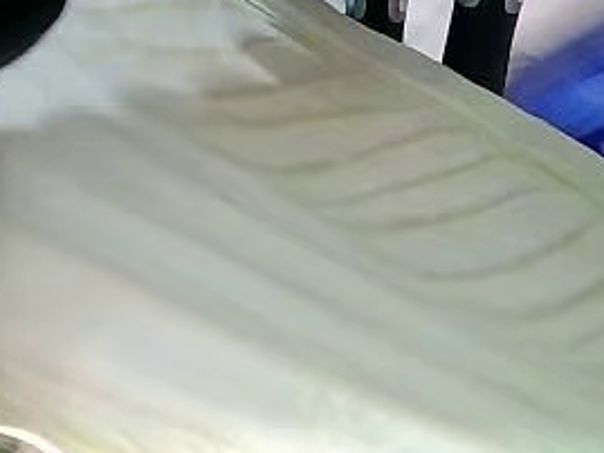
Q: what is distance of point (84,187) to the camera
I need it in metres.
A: 0.094 m
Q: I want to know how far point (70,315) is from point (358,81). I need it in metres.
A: 0.052 m
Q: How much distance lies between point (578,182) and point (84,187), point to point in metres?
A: 0.079 m
